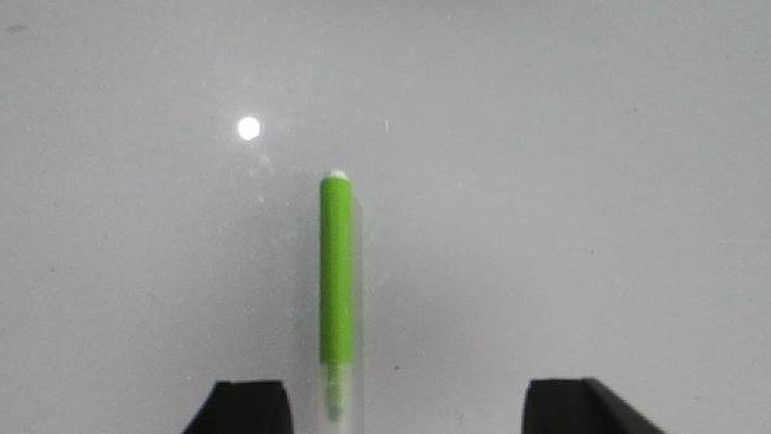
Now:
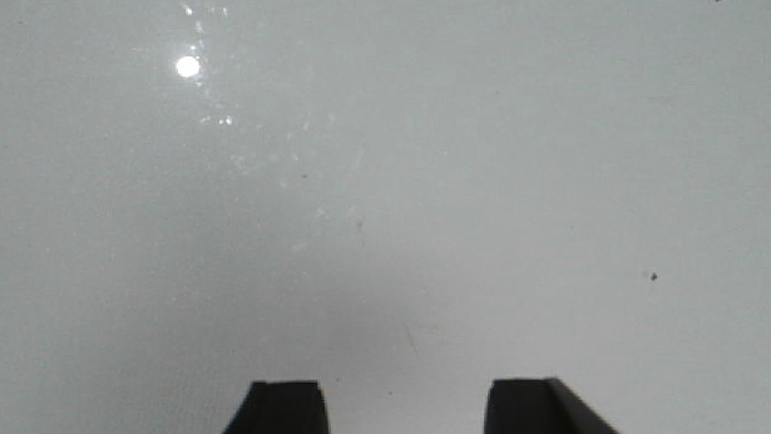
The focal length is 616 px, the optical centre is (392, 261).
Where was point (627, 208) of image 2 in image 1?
[756, 368]
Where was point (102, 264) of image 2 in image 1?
out of view
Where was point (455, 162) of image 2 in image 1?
[555, 334]
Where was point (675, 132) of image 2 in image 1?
out of view
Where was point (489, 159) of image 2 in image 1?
[592, 327]
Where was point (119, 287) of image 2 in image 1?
out of view
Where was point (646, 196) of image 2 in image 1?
out of view
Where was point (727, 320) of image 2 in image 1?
out of view
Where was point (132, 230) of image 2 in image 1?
out of view
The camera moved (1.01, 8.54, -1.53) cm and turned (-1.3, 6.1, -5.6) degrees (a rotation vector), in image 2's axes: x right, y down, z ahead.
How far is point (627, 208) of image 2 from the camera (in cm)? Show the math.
Match in image 1: (756, 368)
Lens distortion: small
Corrected for the turn = (756, 368) rotated by (1.3, -6.1, 5.6) degrees = (661, 378)
Shift in y = 378 − 208 = 170 px
Pixels from centre = 378 − 261 = 117 px
Depth = (focal length × move down − pixels from centre × move ahead) ÷ shift = (616 × 8.54 − 117 × (-1.53)) ÷ 170 = (5260.64 − (-179.01)) ÷ 170 = 5439.65 ÷ 170 = 32.0 cm
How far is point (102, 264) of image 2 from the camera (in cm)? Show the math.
Match in image 1: out of view, so can't triangulate
Depth ≈ 29.0 cm
